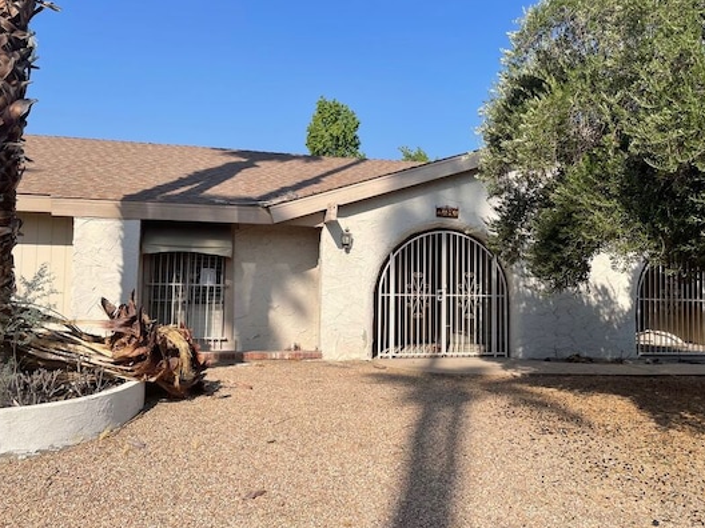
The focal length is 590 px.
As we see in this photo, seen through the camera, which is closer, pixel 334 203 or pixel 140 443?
pixel 140 443

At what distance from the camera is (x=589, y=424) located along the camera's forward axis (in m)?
6.38

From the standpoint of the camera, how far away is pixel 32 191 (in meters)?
9.83

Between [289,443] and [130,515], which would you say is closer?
[130,515]

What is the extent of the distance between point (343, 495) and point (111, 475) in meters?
1.80

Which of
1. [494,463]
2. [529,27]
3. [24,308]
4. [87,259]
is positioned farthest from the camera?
[87,259]

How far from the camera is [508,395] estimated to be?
780 centimetres

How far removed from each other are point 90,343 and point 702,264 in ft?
20.7

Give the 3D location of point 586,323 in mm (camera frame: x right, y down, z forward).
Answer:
(4682, 1185, 11719)

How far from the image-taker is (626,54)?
18.5ft

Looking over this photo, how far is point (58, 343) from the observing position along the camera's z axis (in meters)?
6.20

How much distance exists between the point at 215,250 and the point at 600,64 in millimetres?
7244

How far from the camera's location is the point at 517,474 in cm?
479

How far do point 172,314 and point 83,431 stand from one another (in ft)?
19.1

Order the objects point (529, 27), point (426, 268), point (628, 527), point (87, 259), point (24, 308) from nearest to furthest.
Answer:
point (628, 527), point (24, 308), point (529, 27), point (87, 259), point (426, 268)

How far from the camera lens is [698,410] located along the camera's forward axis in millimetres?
7155

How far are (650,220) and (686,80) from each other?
1248 millimetres

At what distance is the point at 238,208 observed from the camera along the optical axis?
10.4m

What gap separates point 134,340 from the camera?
20.7ft

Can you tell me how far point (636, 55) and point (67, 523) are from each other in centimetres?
603

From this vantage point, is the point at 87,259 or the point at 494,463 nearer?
the point at 494,463

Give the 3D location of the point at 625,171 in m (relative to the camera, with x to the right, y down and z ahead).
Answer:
(2.55, -0.87, 5.43)

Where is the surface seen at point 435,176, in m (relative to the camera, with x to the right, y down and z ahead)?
(1.56, -1.63, 10.89)
